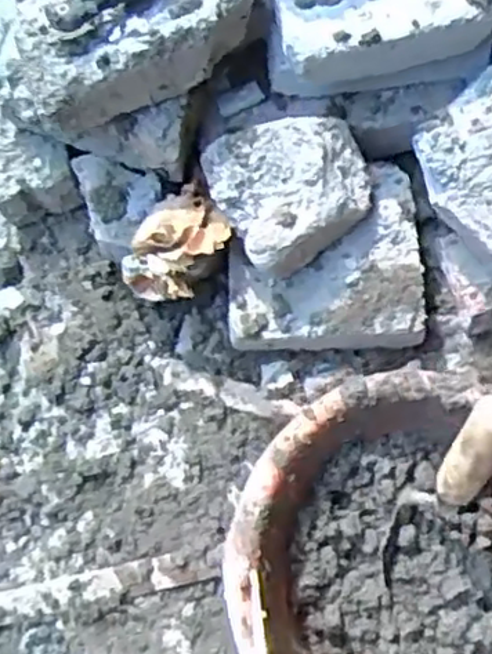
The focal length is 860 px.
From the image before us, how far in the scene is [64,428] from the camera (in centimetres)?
91.5

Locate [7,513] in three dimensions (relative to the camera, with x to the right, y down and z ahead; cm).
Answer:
(-23.3, 17.9, 89.7)

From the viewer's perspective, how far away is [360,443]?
0.760 m

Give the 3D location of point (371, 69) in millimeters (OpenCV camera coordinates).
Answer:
(125, -257, 826)

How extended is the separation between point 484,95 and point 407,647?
0.504m

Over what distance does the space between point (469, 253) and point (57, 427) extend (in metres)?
0.460

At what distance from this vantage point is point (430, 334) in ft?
2.998

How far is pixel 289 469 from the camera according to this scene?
0.711m

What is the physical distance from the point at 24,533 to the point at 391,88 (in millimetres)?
588

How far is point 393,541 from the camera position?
743 mm

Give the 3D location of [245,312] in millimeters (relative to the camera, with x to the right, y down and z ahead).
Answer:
(0, -16, 871)

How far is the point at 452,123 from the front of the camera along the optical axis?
824 millimetres

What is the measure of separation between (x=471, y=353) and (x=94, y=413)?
0.398 m

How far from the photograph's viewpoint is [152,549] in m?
0.866

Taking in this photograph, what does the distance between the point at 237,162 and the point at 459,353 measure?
31.3cm

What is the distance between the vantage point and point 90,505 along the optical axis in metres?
0.886

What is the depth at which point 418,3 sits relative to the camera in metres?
0.780

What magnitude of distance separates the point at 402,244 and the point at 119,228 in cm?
29.3

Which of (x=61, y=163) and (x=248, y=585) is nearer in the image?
(x=248, y=585)

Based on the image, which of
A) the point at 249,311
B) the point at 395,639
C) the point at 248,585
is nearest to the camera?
the point at 248,585

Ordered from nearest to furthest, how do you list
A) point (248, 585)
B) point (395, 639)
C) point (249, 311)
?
point (248, 585)
point (395, 639)
point (249, 311)

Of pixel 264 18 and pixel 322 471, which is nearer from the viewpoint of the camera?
pixel 322 471
